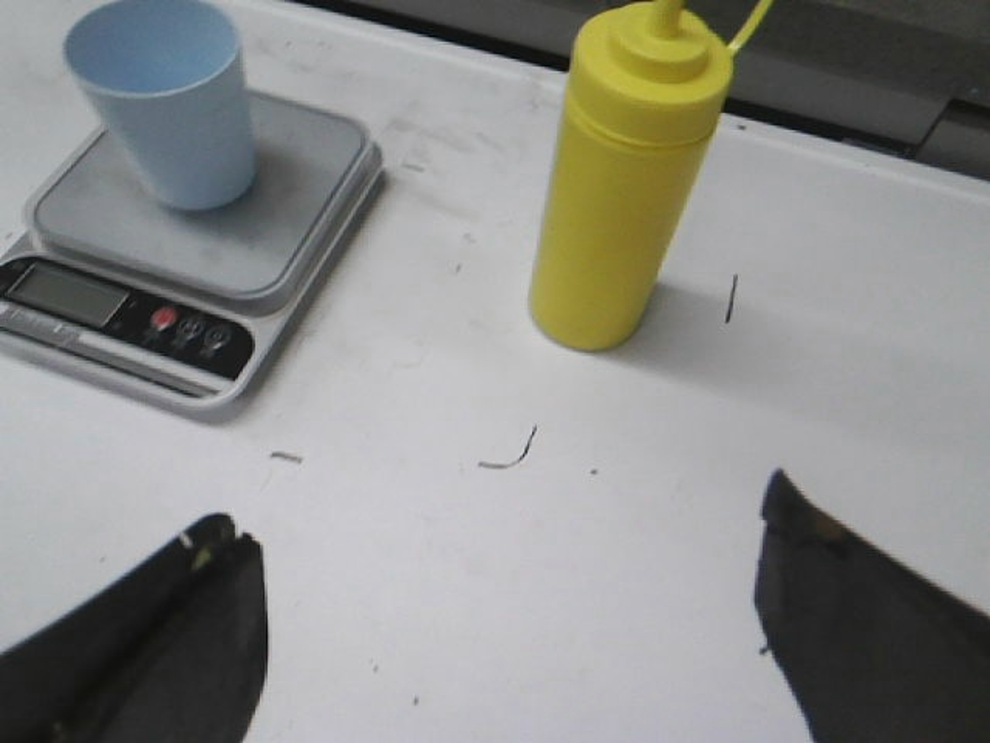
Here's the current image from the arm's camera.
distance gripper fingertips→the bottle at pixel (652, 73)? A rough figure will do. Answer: About 21 centimetres.
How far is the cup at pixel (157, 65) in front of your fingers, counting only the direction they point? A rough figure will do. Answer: About 30 centimetres.
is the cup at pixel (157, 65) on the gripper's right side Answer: no
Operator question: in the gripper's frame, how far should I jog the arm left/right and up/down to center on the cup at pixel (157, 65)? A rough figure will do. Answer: Left 17 centimetres, then up 7 centimetres.
